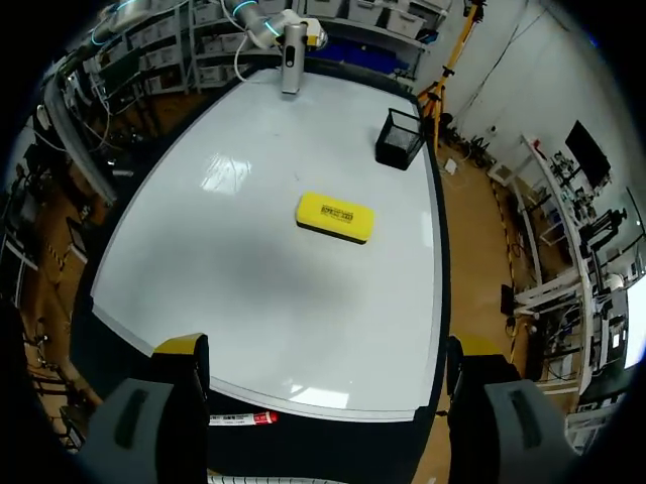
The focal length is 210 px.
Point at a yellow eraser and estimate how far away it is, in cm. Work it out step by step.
Location: (346, 221)
Opposite edges: (298, 207), (371, 227)
Size in the image = sqrt((371 - 298)**2 + (227 - 207)**2) = 76 px
Physical size ~ 10.7 cm
Depth = focal length * physical size / size in the image = 210 * 10.7 / 76 = 29.6 cm
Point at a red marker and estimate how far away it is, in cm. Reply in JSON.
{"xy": [267, 417], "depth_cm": 18.9}
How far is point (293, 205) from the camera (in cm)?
32.4
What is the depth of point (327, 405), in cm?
21.2
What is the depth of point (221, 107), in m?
0.420
